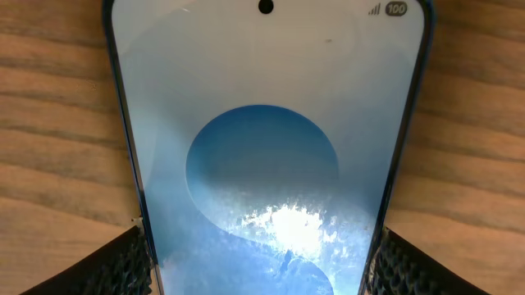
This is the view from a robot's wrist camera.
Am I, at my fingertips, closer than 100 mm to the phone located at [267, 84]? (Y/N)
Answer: Y
